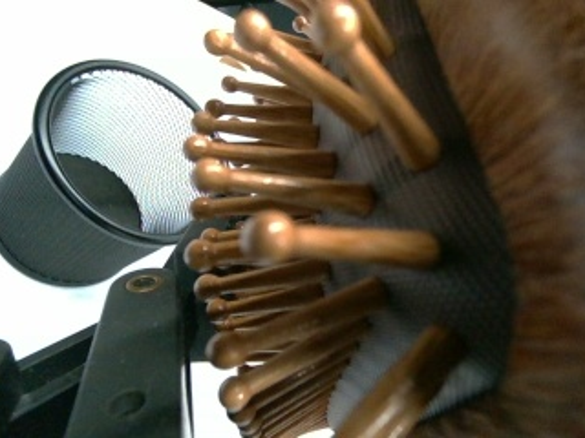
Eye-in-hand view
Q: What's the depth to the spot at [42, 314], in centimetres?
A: 21.5
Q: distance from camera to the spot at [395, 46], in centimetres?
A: 6.1
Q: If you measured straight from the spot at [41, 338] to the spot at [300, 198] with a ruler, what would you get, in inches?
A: 8.2
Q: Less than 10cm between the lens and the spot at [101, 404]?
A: Yes.
